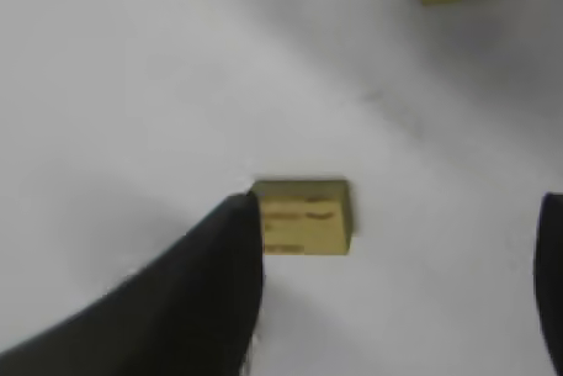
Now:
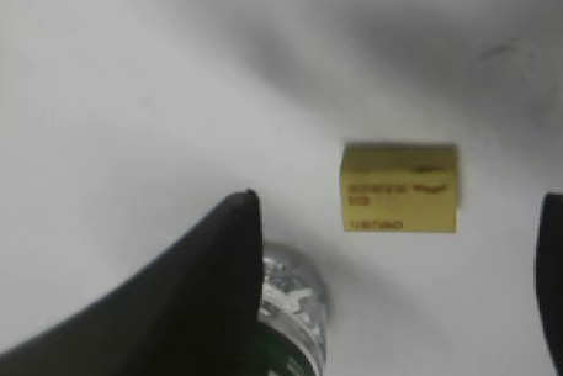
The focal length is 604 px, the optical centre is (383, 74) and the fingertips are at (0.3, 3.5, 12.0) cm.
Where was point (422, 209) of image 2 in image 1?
[318, 234]
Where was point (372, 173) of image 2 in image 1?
[272, 202]
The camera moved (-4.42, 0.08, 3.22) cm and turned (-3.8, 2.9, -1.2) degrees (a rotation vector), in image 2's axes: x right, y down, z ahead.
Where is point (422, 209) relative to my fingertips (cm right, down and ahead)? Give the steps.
Same point in image 1: (318, 234)
Lens distortion: small
With the camera's turn undone = (318, 234) rotated by (3.8, -2.9, 1.2) degrees = (285, 191)
Shift in x = 285 - 422 = -137 px
Pixels from centre = 285 - 383 = -98 px
Depth = (focal length * move right - pixels from centre * move ahead) / shift = (604 * (-4.42) - (-98) * 3.22) / (-137) = (-2669.68 - (-315.56)) / (-137) = -2354.12 / (-137) = 17.2 cm
Right of the camera = (x - centre x) * depth / focal length = (422 - 383) * 17.2 / 604 = 1.1 cm
Down from the camera = (y - centre y) * depth / focal length = (209 - 74) * 17.2 / 604 = 3.8 cm
Offset = (right, down, depth) - fingertips = (1.1, 3.8, 17.2) - (0.3, 3.5, 12.0) = (0.8, 0.3, 5.2) cm
Between the fingers? no
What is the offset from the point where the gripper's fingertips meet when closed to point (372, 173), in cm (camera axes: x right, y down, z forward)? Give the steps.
Same point in image 1: (272, 202)
Lens distortion: small
With the camera's turn undone = (272, 202) rotated by (3.8, -2.9, 1.2) degrees = (239, 159)
Shift in x = 239 - 372 = -133 px
Pixels from centre = 239 - 383 = -144 px
Depth = (focal length * move right - pixels from centre * move ahead) / shift = (604 * (-4.42) - (-144) * 3.22) / (-133) = (-2669.68 - (-463.68)) / (-133) = -2206 / (-133) = 16.6 cm
Right of the camera = (x - centre x) * depth / focal length = (372 - 383) * 16.6 / 604 = -0.3 cm
Down from the camera = (y - centre y) * depth / focal length = (173 - 74) * 16.6 / 604 = 2.7 cm
Offset = (right, down, depth) - fingertips = (-0.3, 2.7, 16.6) - (0.3, 3.5, 12.0) = (-0.6, -0.8, 4.6) cm
Between the fingers? no
